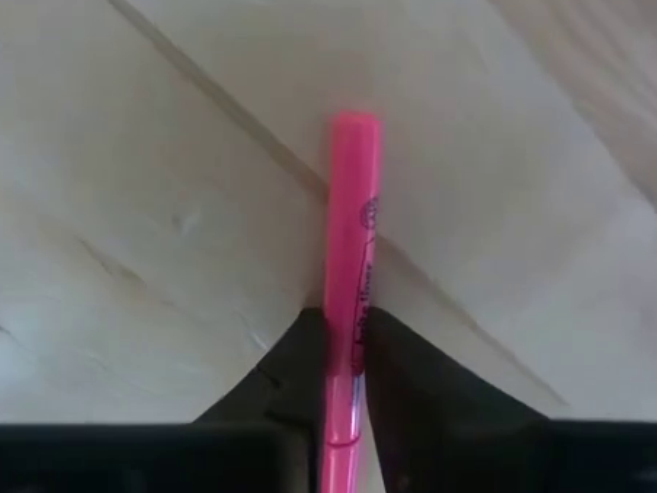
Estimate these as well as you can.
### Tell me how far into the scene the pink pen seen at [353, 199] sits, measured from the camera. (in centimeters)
8.5

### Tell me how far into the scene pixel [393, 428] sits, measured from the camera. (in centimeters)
7.7

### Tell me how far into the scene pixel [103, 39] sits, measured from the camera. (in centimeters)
7.2

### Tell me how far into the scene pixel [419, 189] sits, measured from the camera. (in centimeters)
8.9

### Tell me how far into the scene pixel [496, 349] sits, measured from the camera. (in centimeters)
10.6

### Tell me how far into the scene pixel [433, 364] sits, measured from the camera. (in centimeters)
7.8

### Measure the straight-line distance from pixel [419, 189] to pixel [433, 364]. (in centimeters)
3.2

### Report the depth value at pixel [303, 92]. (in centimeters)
7.9

